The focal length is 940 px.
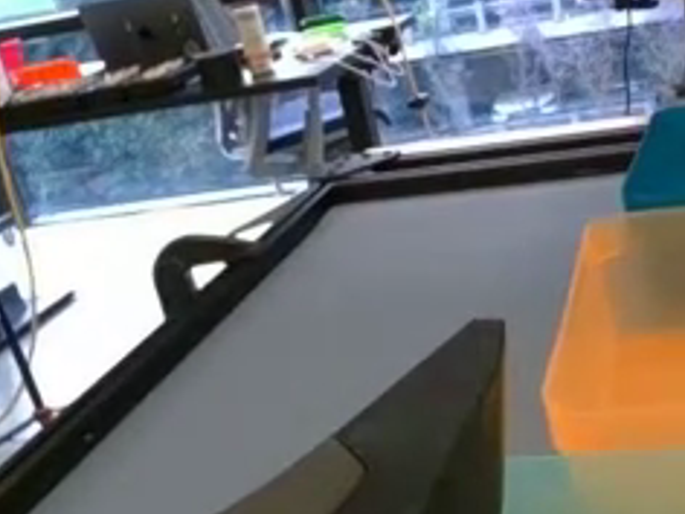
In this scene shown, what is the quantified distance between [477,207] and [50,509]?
0.375 m

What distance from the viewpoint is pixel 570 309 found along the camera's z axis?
38.2 centimetres

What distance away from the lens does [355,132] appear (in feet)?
7.852

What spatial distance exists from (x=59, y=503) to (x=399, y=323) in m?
0.203

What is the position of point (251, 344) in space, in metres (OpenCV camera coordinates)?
(-0.052, 0.053, 0.604)

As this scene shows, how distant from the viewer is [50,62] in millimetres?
2600

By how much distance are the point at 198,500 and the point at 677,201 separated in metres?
0.290

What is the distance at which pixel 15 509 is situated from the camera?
488 mm

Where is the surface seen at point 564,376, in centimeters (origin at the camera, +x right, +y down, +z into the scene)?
(8.4, 4.5, 34.9)

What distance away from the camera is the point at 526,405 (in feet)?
1.485

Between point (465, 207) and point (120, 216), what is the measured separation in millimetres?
3290

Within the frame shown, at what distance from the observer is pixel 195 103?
2167 millimetres

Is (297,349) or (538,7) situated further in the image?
(538,7)

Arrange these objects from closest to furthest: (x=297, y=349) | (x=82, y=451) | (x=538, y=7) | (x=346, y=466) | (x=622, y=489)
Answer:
(x=346, y=466) → (x=622, y=489) → (x=82, y=451) → (x=297, y=349) → (x=538, y=7)

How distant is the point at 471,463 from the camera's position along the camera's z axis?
0.079m

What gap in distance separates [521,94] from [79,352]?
1758mm

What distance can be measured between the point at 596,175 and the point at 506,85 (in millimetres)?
2858

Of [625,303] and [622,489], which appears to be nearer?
[622,489]

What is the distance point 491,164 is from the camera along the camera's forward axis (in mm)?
788

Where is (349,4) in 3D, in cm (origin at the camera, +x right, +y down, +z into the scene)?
(3.7, -95.5, 356.4)

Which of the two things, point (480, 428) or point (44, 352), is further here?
point (44, 352)

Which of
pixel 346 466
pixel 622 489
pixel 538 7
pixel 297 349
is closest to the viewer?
pixel 346 466

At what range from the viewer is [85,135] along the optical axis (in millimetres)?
3777
